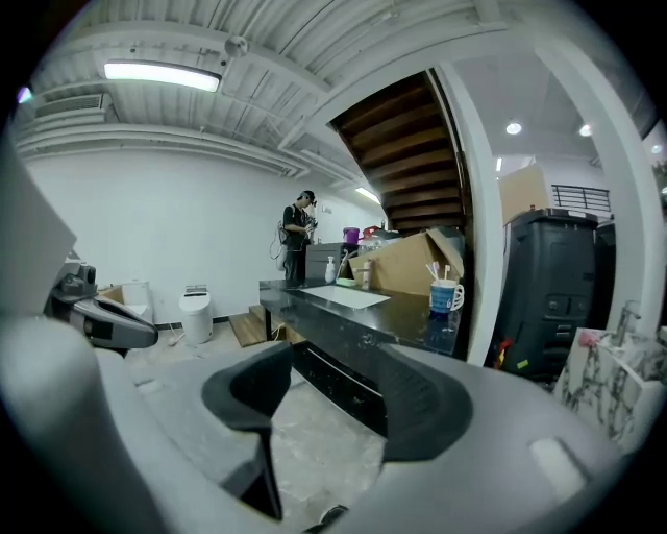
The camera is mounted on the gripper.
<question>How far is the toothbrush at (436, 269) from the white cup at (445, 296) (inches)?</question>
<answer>approx 4.9in</answer>
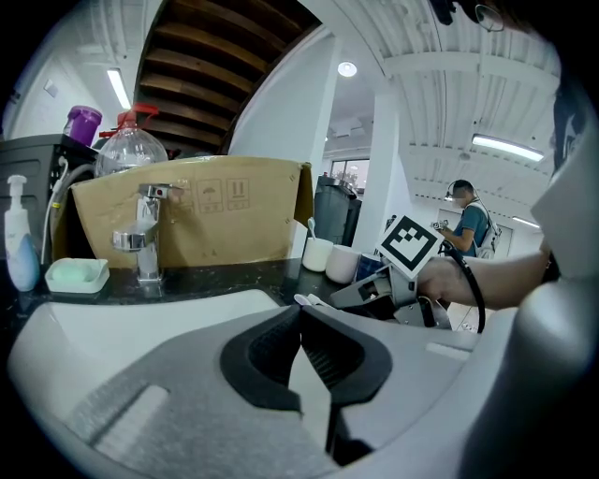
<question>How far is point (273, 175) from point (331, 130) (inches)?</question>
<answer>approx 177.1in</answer>
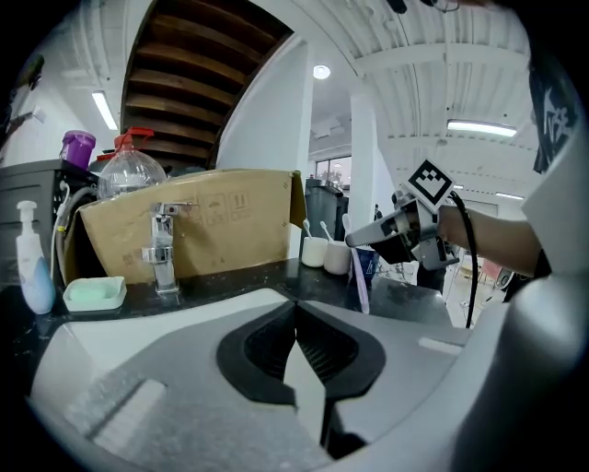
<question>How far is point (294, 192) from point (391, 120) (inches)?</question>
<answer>approx 130.3in</answer>
